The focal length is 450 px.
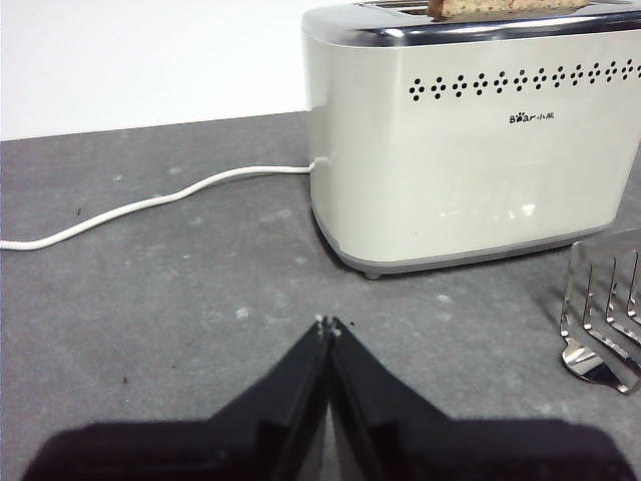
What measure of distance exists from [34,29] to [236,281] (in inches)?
20.09

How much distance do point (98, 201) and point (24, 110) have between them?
0.293 meters

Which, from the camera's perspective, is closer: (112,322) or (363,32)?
(363,32)

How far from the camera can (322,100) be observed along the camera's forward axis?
31.2cm

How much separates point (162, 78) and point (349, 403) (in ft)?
2.260

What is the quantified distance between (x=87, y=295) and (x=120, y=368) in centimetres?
9.1

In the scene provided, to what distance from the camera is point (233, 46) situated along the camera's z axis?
673 millimetres

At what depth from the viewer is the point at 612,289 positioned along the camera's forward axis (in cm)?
32.4

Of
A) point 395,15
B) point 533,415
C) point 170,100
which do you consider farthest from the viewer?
point 170,100

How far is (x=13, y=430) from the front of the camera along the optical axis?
0.248 m

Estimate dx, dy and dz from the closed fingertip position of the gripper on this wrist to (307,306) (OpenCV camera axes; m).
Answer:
(-0.014, 0.020, 0.196)

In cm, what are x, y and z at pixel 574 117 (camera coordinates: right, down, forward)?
(16.1, -8.1, 29.9)

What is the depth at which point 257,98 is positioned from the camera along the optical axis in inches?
28.37

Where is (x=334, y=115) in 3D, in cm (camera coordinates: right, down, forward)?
(0.4, -8.2, 29.6)

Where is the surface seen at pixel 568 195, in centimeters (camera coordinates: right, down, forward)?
(17.6, -3.3, 33.5)

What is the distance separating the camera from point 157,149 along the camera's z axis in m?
0.613

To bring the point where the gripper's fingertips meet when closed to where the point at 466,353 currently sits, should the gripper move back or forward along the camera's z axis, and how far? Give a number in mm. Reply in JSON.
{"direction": "forward", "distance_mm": 151}

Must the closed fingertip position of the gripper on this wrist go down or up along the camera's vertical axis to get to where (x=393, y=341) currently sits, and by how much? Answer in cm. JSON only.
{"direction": "down", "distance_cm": 3.8}

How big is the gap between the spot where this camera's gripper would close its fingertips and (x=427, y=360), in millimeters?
166

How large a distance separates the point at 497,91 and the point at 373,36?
8.4 centimetres

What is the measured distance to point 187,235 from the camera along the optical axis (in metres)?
0.418

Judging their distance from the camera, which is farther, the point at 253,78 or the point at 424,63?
the point at 253,78

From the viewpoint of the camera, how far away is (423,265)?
0.340 meters

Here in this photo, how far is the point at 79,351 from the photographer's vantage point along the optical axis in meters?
0.297

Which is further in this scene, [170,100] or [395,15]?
[170,100]

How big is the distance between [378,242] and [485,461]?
0.273m

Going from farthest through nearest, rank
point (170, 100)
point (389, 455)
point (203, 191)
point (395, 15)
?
point (170, 100)
point (203, 191)
point (395, 15)
point (389, 455)
